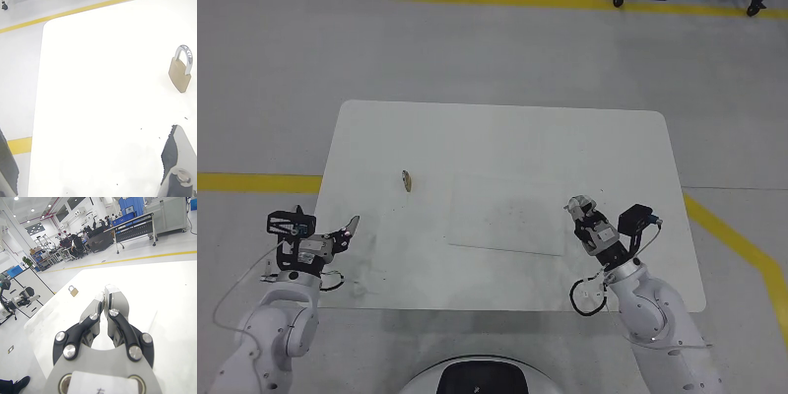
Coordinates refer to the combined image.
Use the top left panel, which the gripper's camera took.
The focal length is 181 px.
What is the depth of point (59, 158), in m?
0.256
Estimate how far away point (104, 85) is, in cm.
30.9
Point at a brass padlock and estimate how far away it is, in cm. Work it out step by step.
Location: (180, 74)
Endpoints: (176, 88), (186, 45)
Span in the image = √((186 - 176)² + (88 - 45)²) = 44 px
Real span ≈ 6.4 cm
Distance = focal length × real span / span in the image = 181 × 6.4 / 44 = 26.3 cm
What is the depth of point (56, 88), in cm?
32.6
